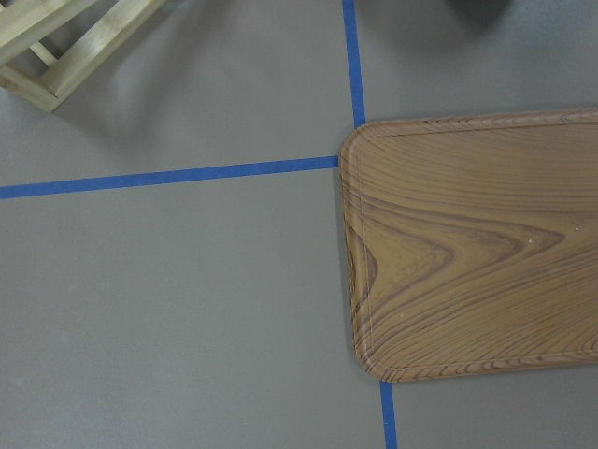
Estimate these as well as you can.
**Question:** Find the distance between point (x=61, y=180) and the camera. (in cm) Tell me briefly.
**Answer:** The camera sees point (x=61, y=180) at a depth of 36.2 cm.

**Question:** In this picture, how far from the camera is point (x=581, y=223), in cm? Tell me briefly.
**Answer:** From where the picture was taken, point (x=581, y=223) is about 36.5 cm away.

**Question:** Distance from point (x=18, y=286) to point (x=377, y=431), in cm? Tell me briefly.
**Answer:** The 3D distance between point (x=377, y=431) and point (x=18, y=286) comes to 32.6 cm.

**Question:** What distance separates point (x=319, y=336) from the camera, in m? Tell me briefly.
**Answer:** Point (x=319, y=336) has a depth from the camera of 0.369 m.

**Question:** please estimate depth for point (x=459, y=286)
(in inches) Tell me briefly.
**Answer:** The distance from the camera to point (x=459, y=286) is 14.2 in.

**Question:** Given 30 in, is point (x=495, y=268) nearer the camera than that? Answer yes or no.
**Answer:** yes

